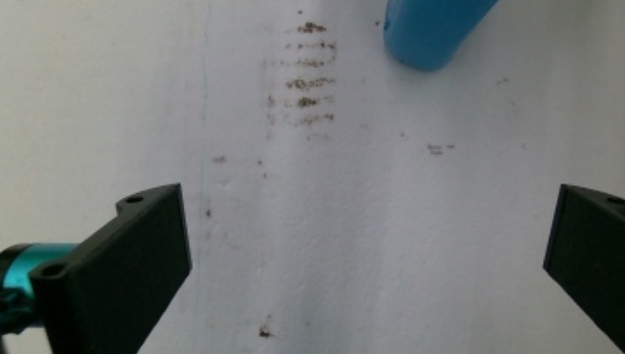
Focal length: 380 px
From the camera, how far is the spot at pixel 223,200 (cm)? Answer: 22.2 cm
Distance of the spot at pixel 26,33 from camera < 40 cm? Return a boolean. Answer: true
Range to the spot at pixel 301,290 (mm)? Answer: 216 mm
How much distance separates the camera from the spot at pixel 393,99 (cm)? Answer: 22.3 cm
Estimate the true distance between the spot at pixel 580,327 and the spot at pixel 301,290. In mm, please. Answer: 164 mm
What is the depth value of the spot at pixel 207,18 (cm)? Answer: 23.2 cm
